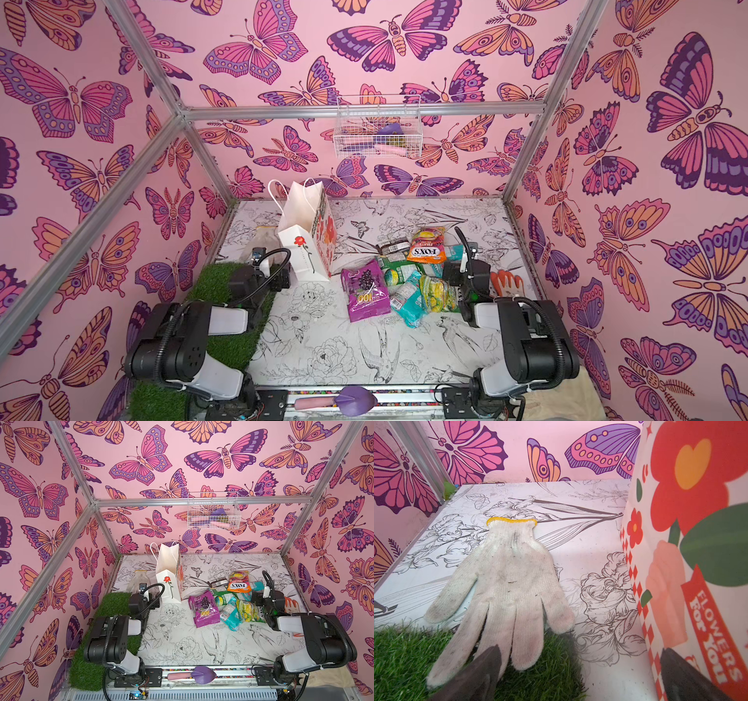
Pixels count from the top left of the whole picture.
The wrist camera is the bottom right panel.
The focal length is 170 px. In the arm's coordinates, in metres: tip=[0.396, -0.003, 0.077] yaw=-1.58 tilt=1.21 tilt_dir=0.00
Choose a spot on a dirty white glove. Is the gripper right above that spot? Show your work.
Dirty white glove: at (511, 577)
Spot straight below the gripper: (578, 681)
Gap right in the image ~ -0.082 m
Gap up in the image ~ 0.100 m
Image right, in the arm's axes = (cos(yaw), sin(yaw)) = (cos(-1.58), sin(-1.58)) = (-0.009, -1.000)
Image up, in the arm's axes = (-sin(yaw), cos(yaw)) = (1.000, -0.009)
Move = gap right * image right + gap up * image up = -0.082 * (-0.009, -1.000) + 0.100 * (1.000, -0.009) = (0.101, 0.081) m
Goal = tip + move = (0.396, -0.003) + (0.101, 0.081) = (0.497, 0.078) m
Distance to move = sqrt(0.101**2 + 0.081**2) = 0.129 m
Lined up (within 0.02 m)? 0.129 >= 0.02, so no
